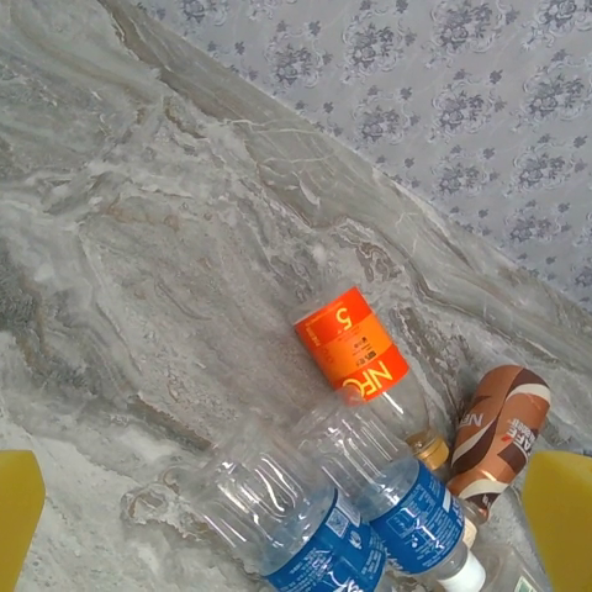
Which direction should the brown bottle at pixel <500, 426> be nudged, right or left, to bring it sideways toward the orange-label bottle at pixel <355, 352> in the picture?
Answer: left
Shifting my gaze from the brown bottle at pixel <500, 426> to the orange-label bottle at pixel <355, 352> in this shot, do my eyes move right or left?
Answer: left
